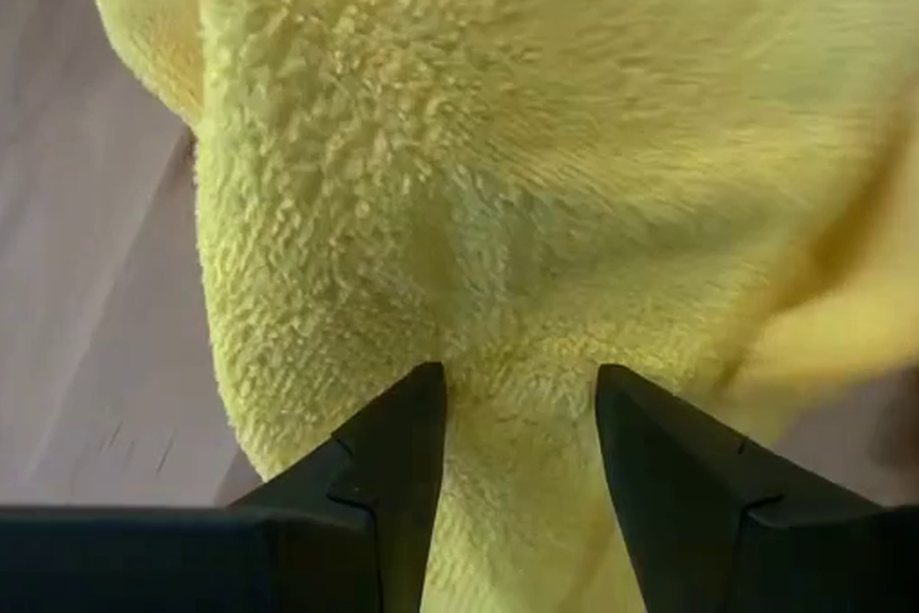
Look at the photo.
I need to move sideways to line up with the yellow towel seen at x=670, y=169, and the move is 2.6 centimetres to the right.
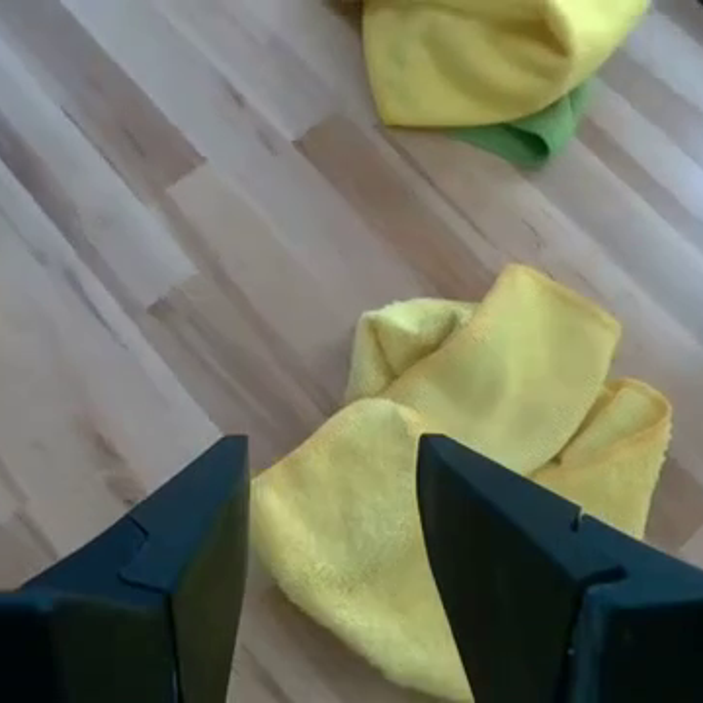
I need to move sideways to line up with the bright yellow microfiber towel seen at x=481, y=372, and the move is 8.0 centimetres to the right.
